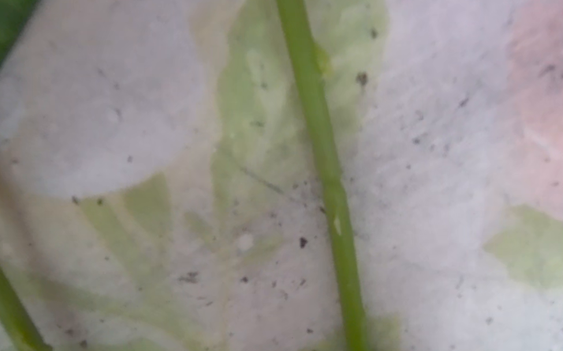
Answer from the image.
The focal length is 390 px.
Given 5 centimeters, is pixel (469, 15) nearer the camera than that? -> nope
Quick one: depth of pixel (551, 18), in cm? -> 7.0
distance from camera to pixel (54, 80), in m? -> 0.087
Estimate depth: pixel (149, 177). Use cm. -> 8.7
